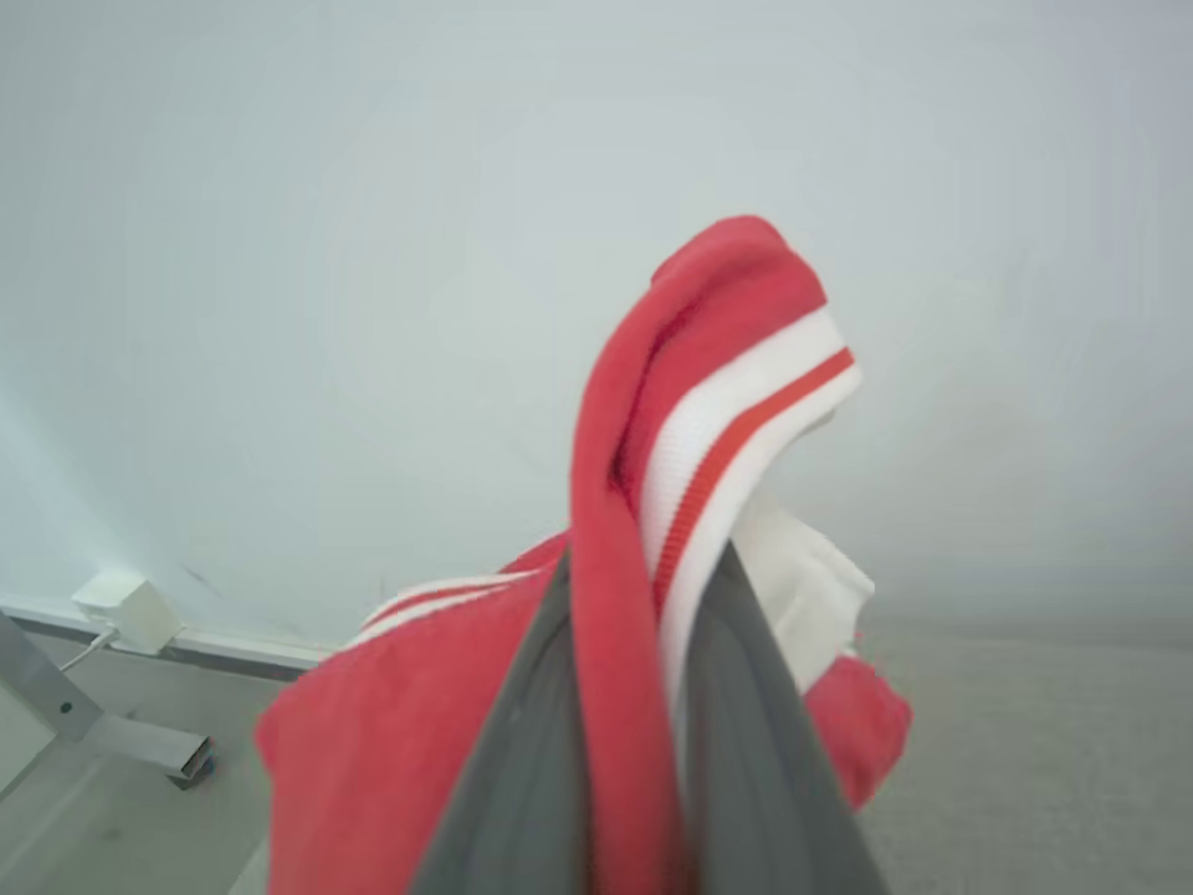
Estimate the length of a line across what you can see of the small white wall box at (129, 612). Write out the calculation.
Real span ≈ 11.5 cm
Edge pixels: (95, 578), (163, 646)
Span in pixels = sqrt((163 - 95)^2 + (646 - 578)^2) = 96 px
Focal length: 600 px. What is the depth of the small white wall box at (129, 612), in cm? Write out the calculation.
Depth = focal length * real span / span in pixels = 600 * 11.5 / 96 = 71.9 cm
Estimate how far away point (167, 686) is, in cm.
77.7
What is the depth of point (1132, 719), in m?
0.25
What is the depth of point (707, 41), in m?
0.29
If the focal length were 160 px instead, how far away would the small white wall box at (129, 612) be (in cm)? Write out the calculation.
Depth = focal length * real span / span in pixels = 160 * 11.5 / 96 = 19.2 cm
